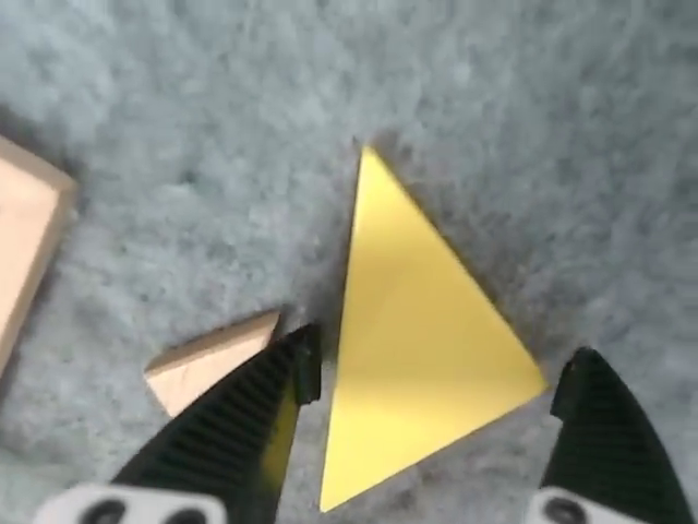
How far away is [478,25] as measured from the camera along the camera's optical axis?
3.62 inches

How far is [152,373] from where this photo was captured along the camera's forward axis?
11.7cm

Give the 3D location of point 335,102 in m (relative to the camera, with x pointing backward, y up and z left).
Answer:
(-0.097, 0.032, 0.005)

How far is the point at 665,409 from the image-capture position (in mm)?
124

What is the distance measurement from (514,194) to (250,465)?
7.3 centimetres

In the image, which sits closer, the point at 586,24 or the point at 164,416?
the point at 586,24

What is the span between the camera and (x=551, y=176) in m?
0.103

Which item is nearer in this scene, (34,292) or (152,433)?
(34,292)

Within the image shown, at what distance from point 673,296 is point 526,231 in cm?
3.8

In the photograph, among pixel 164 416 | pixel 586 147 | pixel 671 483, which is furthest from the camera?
pixel 164 416

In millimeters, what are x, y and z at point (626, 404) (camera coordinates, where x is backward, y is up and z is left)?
(-95, -27, -52)

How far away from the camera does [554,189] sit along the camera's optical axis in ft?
0.340

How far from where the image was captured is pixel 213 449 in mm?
85

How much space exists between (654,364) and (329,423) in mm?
80

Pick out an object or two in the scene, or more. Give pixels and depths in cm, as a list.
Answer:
- flat yellow triangle (420, 338): 11.1 cm
- small plain wooden triangle (212, 361): 11.5 cm

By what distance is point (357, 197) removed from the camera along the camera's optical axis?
4.01 inches

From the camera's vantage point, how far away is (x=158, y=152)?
0.101 meters

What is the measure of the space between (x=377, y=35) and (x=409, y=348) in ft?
0.216
